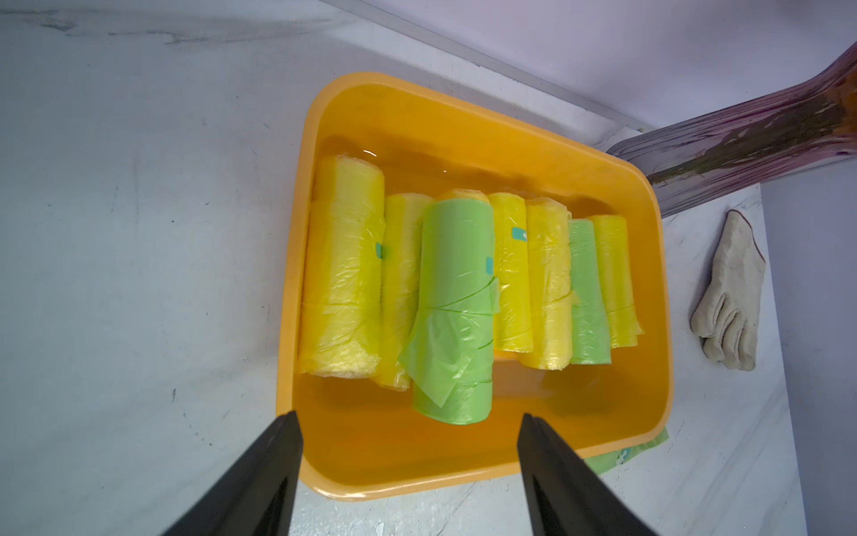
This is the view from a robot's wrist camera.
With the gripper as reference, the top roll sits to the right.
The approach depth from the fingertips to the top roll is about 8.4 cm.
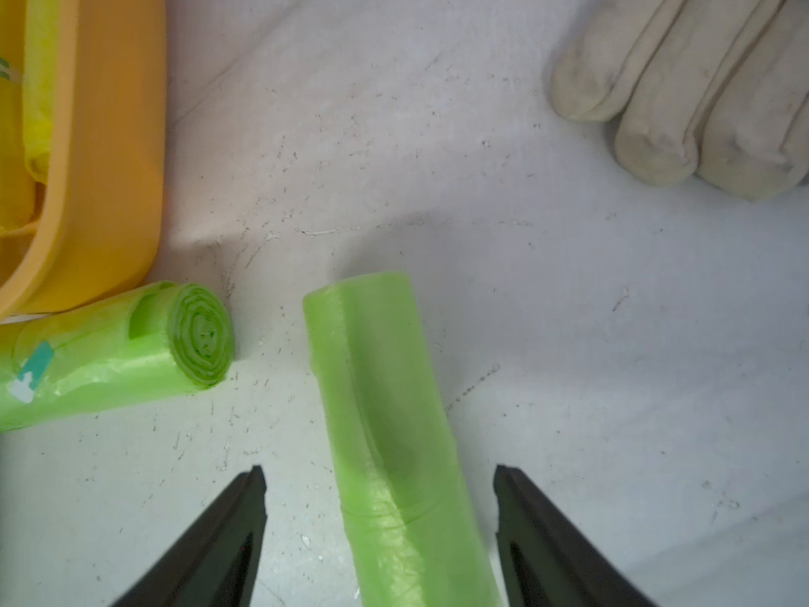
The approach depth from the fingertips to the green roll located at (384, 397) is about 4.1 cm.
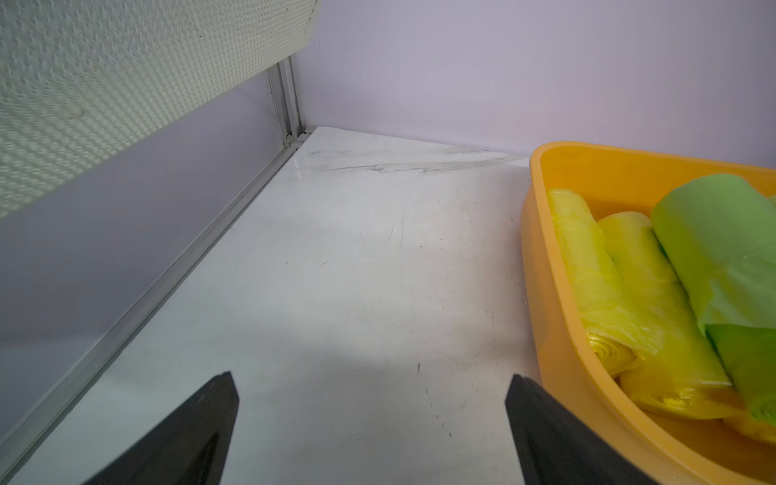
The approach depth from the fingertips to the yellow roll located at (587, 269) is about 8.4 cm.
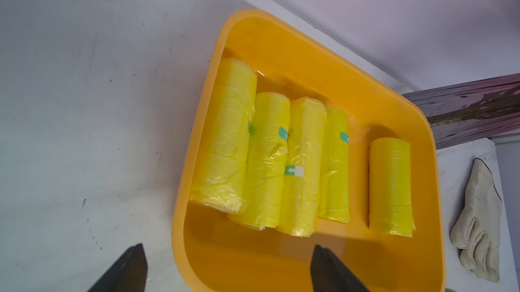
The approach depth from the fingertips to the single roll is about 18.8 cm.
